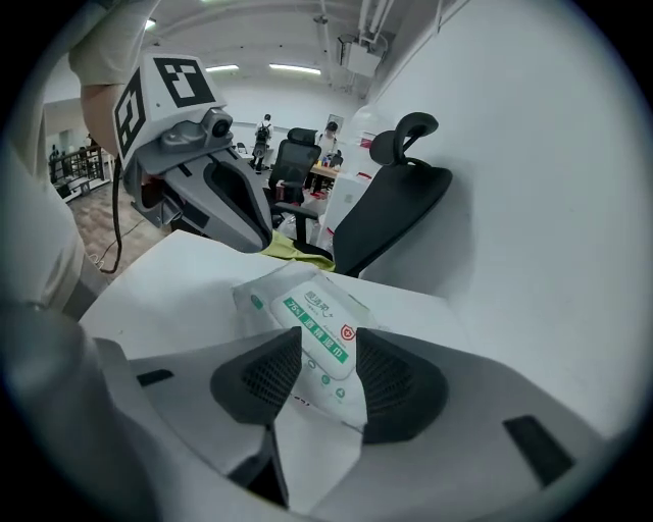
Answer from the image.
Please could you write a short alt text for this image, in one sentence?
Gripper's view of a white and green package on a white table in an office-like room.
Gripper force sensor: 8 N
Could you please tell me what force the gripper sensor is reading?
8 N
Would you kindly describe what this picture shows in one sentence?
A fisheye view from a gripper shows a white and green soft package on a white table between two black gripper fingers, with another gripper-like device bearing black-and-white markers, office chairs and people in the background.
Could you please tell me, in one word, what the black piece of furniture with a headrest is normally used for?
Sitting
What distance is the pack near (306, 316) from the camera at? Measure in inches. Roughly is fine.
6 inches
